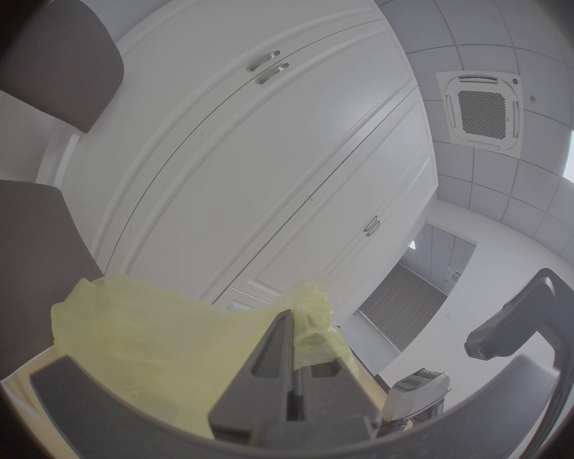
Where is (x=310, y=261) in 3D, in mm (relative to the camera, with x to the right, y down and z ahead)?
(102, 138, 709)

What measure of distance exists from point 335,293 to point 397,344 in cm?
612.6

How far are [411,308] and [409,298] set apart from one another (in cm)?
36.9

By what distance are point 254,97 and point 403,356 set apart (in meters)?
2.969

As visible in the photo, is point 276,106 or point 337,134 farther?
point 337,134

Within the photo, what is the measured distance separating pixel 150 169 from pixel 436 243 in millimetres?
4982

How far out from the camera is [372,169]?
63.9cm

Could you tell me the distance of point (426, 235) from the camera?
10.939 feet

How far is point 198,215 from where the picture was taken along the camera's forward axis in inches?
17.77

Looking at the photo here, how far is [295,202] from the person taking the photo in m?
0.563

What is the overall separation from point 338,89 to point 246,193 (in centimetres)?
47.5

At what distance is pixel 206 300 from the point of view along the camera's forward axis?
22.60 inches

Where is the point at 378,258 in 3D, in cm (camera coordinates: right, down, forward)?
(58.3, 18.8, 96.0)

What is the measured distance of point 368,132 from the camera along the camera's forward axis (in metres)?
0.559

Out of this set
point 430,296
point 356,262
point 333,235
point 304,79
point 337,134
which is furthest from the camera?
point 430,296

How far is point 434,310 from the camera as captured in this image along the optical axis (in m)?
3.913

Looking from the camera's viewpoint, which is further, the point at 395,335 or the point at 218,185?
the point at 395,335

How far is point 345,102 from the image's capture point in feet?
1.552

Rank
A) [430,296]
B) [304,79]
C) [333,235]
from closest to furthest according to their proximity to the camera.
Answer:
[304,79] < [333,235] < [430,296]

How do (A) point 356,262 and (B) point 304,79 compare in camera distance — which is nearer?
(B) point 304,79

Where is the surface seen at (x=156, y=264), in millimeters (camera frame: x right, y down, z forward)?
(-422, 113, 449)

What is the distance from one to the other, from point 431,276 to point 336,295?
557.7 cm

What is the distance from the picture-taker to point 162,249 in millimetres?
441
